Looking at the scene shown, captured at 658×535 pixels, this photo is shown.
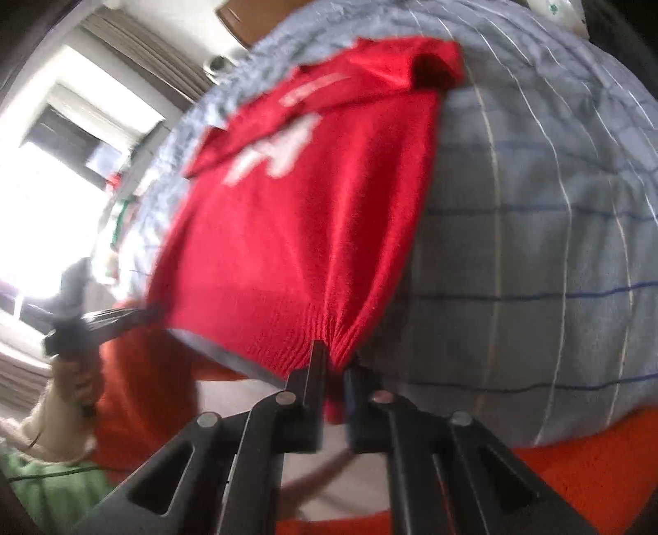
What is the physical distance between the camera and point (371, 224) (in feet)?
0.47

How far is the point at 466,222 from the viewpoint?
128 millimetres

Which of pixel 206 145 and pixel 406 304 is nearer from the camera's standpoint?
pixel 406 304

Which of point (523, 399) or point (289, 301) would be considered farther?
point (289, 301)

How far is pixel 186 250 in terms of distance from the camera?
262 mm

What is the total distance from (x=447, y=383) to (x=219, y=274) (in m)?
0.20

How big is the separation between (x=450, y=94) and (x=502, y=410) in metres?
0.25

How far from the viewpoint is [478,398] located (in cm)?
11.2

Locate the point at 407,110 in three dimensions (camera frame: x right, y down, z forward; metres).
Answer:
(0.062, -0.142, 0.167)

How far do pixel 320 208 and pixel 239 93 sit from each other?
60.3 cm

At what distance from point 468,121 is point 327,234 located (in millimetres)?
142

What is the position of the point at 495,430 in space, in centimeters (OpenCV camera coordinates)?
(9.1, 8.2, 10.1)

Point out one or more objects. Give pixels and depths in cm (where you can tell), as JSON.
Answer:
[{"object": "wooden headboard", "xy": [243, 20]}, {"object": "bright window", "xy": [61, 185]}, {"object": "sweater", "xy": [287, 230], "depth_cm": 17.8}]

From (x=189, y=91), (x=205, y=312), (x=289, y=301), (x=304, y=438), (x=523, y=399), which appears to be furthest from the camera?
(x=189, y=91)

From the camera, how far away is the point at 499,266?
0.11 metres

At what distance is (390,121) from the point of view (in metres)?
0.17

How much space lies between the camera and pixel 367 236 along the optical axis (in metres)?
0.14

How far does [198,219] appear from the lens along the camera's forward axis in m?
0.27
